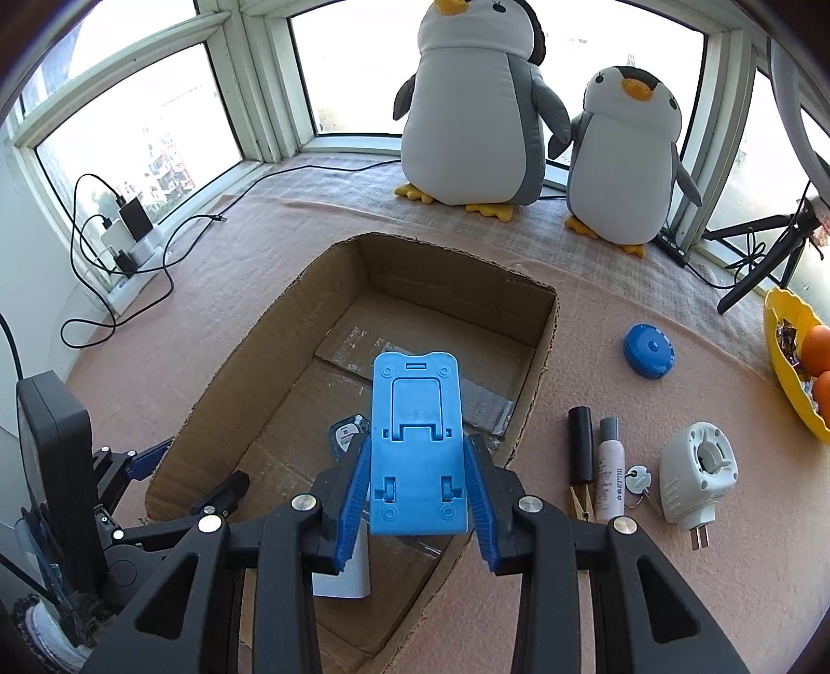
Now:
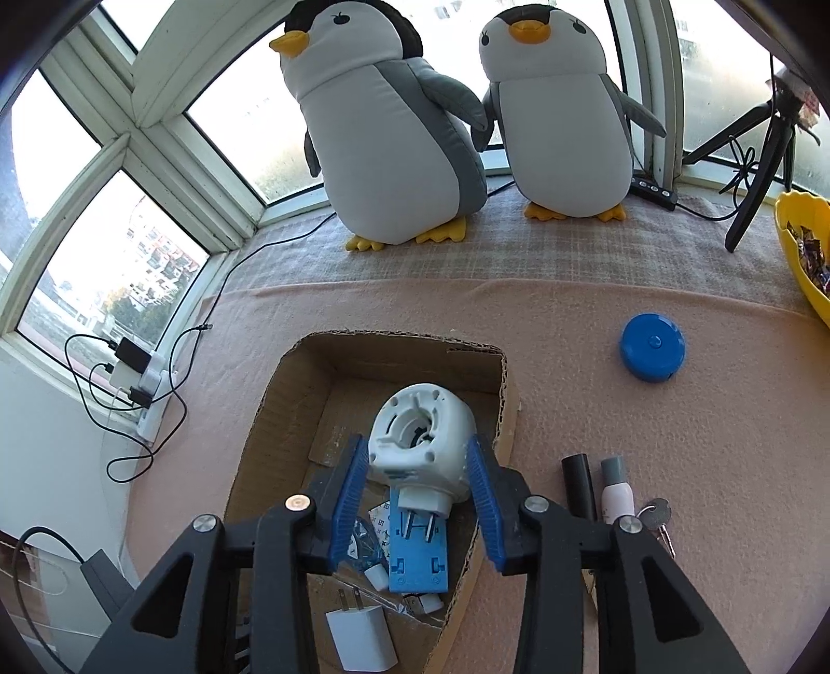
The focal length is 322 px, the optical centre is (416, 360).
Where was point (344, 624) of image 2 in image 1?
hidden
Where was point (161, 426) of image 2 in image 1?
[136, 299]
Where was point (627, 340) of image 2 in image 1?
[631, 338]
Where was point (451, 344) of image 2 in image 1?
[513, 274]
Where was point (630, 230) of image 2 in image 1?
[645, 267]
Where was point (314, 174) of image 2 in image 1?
[396, 117]
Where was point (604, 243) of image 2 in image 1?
[623, 267]
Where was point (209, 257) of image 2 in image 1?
[241, 160]
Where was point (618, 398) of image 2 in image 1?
[616, 379]
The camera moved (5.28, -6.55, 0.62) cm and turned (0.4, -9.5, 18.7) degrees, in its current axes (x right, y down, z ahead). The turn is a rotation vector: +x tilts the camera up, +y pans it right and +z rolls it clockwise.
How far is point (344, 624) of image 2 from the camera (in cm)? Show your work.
Same point in image 1: hidden, so can't triangulate
Estimated depth: about 14.8 cm
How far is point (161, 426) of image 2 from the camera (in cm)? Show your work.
Same point in image 1: (136, 299)
Lens distortion: too large to triangulate
Estimated depth: about 39.1 cm
